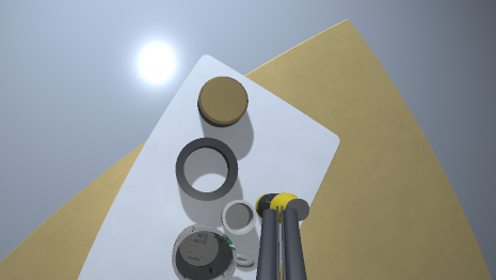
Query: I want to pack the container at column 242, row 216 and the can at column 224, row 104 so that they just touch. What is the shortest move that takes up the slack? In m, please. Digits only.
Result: 0.125
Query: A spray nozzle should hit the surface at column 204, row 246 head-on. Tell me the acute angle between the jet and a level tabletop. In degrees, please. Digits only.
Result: 90
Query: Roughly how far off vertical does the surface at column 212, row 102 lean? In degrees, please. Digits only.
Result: 90
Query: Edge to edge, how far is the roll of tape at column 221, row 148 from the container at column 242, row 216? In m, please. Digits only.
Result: 0.014
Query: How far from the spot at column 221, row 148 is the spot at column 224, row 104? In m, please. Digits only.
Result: 0.073
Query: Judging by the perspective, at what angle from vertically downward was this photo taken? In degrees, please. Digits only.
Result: 16
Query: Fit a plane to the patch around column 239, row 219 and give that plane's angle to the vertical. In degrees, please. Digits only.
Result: 90
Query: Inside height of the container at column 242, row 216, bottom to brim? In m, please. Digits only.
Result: 0.026
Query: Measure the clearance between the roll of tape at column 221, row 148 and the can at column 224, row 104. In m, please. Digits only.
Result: 0.024
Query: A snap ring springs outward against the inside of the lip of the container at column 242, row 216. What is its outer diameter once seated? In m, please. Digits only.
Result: 0.047
